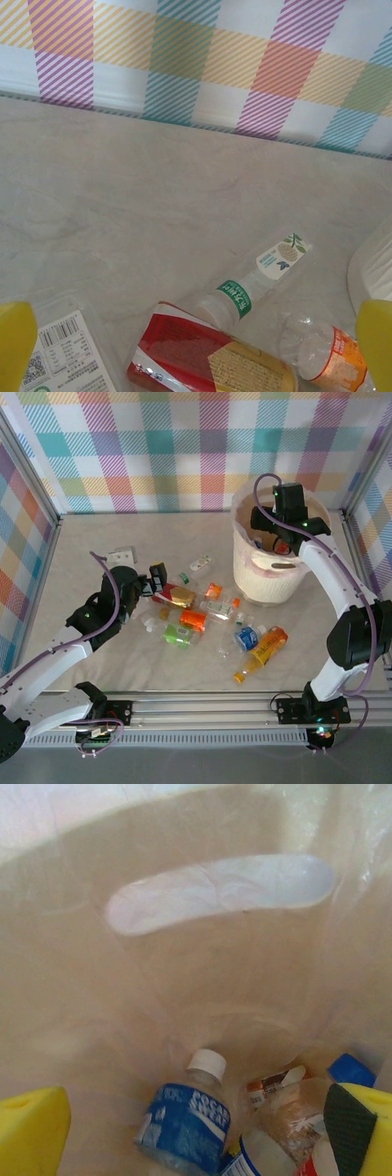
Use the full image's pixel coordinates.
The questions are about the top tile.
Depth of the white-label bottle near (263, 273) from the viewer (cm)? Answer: Approximately 34.0 centimeters.
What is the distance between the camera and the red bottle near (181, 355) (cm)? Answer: Approximately 26.1 centimeters.
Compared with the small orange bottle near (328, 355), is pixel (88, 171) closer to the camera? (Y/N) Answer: N.
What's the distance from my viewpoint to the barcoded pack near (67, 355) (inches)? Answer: Approximately 10.0 inches.
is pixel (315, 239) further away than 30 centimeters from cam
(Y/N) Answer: Y.
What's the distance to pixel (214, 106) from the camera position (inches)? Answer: Approximately 22.6 inches.
